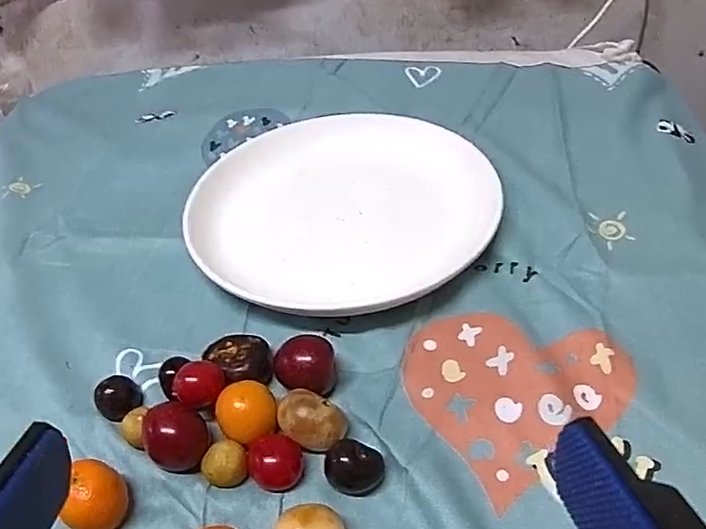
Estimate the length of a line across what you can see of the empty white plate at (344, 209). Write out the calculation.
True size ≈ 25.4 cm
Edge pixels: (182, 226), (504, 204)
Apparent size = sqrt((504 - 182)^2 + (226 - 204)^2) = 323 px
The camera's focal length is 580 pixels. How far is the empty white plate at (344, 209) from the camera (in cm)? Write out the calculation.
Depth = focal length * true size / apparent size = 580 * 25.4 / 323 = 45.6 cm
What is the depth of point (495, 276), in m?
0.410
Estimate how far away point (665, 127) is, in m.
0.505
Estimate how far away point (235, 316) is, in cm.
41.9
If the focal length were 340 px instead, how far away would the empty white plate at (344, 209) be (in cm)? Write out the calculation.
Depth = focal length * true size / apparent size = 340 * 25.4 / 323 = 26.7 cm
